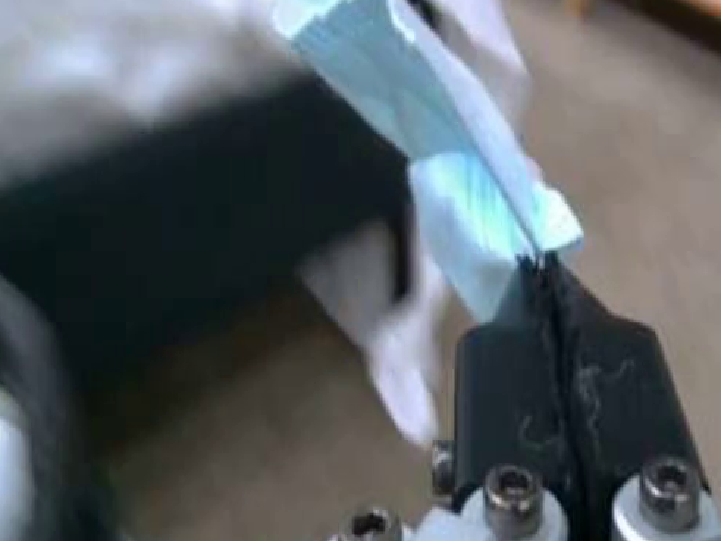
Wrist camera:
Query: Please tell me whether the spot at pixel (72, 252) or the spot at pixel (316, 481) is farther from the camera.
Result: the spot at pixel (316, 481)
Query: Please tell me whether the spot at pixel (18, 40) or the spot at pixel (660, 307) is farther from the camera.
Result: the spot at pixel (660, 307)
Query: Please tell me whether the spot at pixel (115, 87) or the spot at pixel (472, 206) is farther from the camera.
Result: the spot at pixel (115, 87)
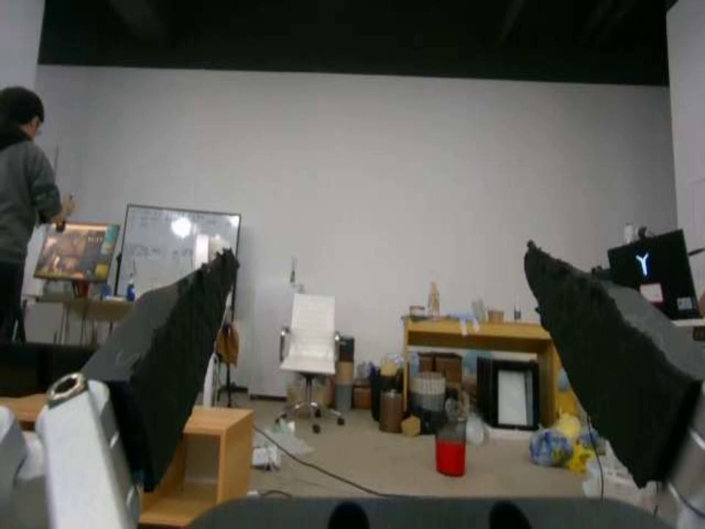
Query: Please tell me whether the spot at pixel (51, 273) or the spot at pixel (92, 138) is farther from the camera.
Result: the spot at pixel (92, 138)
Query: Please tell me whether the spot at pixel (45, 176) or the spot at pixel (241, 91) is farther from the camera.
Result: the spot at pixel (241, 91)
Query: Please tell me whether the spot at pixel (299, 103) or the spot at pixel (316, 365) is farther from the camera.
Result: the spot at pixel (299, 103)
